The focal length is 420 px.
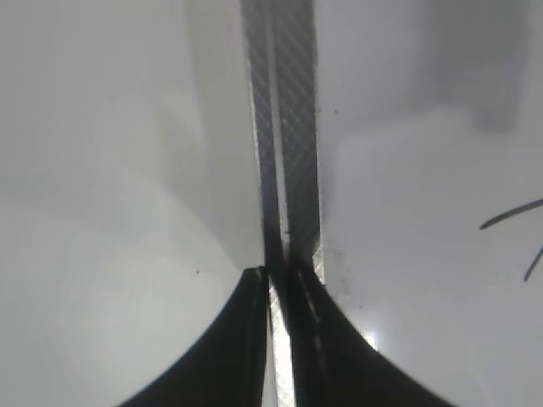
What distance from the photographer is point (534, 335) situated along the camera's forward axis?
130mm

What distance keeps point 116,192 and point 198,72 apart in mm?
42

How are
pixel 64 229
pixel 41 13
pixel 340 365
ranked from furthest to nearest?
pixel 64 229 > pixel 41 13 > pixel 340 365

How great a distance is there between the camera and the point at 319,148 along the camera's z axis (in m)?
0.113

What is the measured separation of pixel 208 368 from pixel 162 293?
0.215ft

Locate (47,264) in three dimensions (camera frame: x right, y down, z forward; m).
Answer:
(-0.069, 0.023, 0.130)

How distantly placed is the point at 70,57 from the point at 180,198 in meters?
0.046

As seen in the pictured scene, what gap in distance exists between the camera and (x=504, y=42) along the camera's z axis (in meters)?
0.101

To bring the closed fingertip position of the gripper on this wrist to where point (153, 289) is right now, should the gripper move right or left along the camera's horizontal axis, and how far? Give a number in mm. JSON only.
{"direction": "left", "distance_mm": 39}

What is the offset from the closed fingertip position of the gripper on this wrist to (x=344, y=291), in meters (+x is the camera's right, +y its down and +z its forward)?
(0.020, -0.001, 0.007)

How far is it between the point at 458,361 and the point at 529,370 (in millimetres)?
23

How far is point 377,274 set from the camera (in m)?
0.125

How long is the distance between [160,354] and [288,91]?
0.096 m

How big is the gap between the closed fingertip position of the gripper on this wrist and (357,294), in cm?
2.5

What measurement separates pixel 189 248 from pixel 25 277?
5.4 cm

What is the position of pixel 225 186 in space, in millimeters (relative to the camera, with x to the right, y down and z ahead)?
(-13, -1, 120)

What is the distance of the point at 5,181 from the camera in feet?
0.396

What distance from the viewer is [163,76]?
0.110 m

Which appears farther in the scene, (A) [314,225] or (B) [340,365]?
(A) [314,225]

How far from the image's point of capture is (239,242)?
125 millimetres

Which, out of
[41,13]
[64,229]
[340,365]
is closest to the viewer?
[340,365]

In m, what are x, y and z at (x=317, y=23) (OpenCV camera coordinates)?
(0.011, -0.040, 0.102)

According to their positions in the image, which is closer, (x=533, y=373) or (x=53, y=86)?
(x=53, y=86)

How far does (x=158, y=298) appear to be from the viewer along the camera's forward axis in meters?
0.132

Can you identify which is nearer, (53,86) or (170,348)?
(53,86)

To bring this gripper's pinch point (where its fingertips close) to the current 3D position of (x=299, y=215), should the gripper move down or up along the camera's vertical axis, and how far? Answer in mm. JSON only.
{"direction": "up", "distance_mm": 24}

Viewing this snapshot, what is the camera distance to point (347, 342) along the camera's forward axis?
3.13 inches
